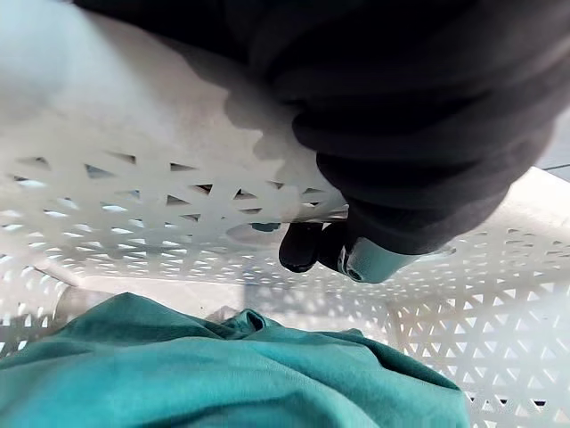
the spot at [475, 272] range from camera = 7.3 in
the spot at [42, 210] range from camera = 4.8 in
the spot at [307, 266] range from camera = 4.7 in
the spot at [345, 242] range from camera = 4.2 in
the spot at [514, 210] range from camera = 4.3 in
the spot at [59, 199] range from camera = 4.6 in
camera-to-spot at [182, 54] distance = 2.7 in
